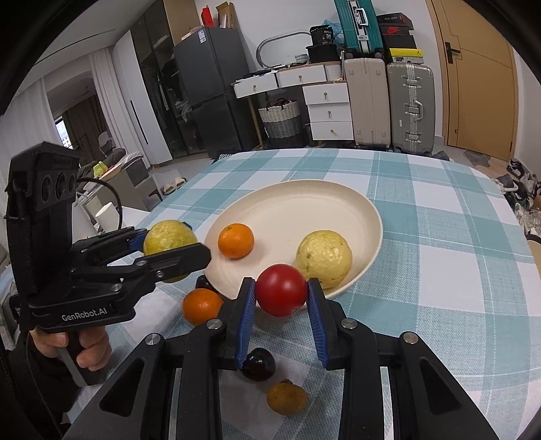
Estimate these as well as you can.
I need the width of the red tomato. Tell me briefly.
3.1 cm or so.
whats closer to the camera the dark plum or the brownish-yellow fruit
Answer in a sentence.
The closer one is the brownish-yellow fruit.
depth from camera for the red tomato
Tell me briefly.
11.1 cm from the camera.
